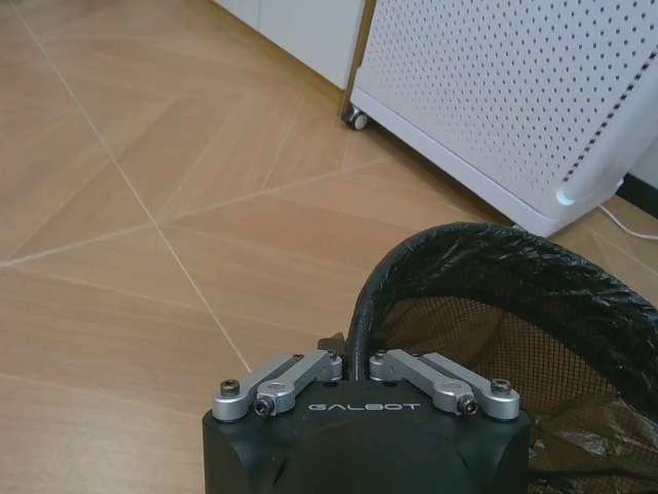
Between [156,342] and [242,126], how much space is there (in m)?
0.586

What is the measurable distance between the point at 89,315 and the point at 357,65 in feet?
2.541

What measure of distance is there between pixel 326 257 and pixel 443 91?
1.344 feet

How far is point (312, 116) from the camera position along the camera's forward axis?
103.2 centimetres

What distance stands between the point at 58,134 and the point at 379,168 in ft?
2.154

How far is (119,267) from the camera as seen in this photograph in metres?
0.584

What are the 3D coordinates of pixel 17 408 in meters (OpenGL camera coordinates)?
(-0.332, -0.164, -0.429)

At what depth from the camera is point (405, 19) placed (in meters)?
0.803

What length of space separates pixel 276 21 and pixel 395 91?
472 millimetres

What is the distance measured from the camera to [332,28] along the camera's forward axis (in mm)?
959

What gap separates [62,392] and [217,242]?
294 mm

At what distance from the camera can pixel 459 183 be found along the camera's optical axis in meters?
0.924

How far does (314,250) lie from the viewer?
68.4 cm

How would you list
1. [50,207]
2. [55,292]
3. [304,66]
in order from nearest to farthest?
[55,292] → [50,207] → [304,66]

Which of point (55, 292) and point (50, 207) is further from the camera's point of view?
point (50, 207)

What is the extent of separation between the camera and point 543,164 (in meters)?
0.681

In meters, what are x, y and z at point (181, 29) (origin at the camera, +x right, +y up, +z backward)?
(-0.481, 0.727, -1.301)

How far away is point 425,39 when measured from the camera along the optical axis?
2.562ft

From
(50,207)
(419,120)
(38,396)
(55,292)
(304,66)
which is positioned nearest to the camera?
(38,396)

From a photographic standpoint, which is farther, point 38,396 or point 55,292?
point 55,292

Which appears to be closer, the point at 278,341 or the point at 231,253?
the point at 278,341

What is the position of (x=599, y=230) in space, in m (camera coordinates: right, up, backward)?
(0.611, 0.054, -0.911)

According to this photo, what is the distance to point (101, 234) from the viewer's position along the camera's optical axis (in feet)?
2.043
